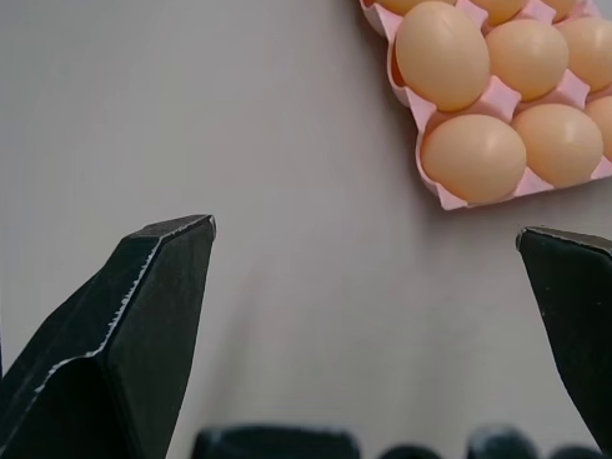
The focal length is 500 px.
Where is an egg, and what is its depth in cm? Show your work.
Pixel: (472, 155)
Edges: (433, 132), (518, 181)
Size in the image = √((518 - 433)² + (181 - 132)²) = 98 px
True size ≈ 4.2 cm
Distance from the camera = focal length · true size / size in the image = 500 · 4.2 / 98 = 21.4 cm
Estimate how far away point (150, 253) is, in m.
0.07
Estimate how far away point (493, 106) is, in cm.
22.6
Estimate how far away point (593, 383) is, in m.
0.08
